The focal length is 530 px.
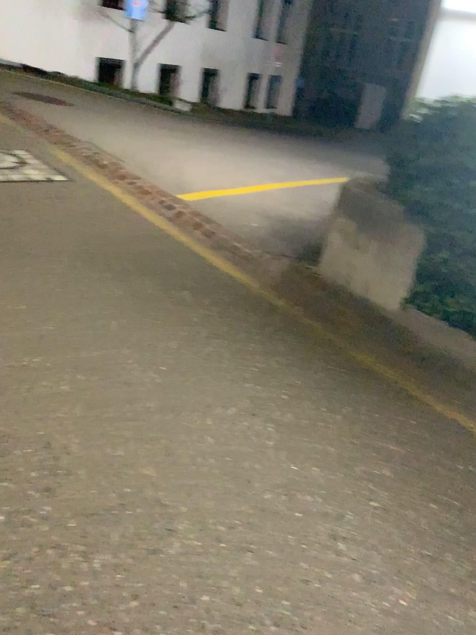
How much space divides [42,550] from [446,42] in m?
3.62

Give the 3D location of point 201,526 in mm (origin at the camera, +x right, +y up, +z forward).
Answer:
(-121, -715, 1751)

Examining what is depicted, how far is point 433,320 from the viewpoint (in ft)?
11.1

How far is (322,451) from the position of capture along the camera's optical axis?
2.22m

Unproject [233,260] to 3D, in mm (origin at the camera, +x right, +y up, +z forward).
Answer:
(-31, 381, 4008)

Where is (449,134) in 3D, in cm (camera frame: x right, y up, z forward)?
(116, 97, 289)

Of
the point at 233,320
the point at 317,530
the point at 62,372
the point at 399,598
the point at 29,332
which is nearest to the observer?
the point at 399,598

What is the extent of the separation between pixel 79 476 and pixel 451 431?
68.0 inches

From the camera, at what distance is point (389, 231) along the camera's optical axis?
134 inches

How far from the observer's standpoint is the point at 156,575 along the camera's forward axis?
156 cm

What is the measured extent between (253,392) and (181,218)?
246 centimetres

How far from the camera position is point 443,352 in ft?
10.4

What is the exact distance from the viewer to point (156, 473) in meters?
1.92

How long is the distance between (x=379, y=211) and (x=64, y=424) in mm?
2400

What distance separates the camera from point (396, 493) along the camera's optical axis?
6.82 ft

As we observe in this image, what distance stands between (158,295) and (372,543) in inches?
75.7

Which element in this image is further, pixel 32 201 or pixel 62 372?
pixel 32 201

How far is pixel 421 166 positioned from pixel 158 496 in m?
2.34

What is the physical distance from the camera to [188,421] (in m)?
2.23

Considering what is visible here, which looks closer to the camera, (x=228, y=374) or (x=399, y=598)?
(x=399, y=598)

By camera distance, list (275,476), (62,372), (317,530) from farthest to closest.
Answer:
(62,372) → (275,476) → (317,530)

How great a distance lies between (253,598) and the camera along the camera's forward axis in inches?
61.6

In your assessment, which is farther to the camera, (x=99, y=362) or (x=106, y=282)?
(x=106, y=282)
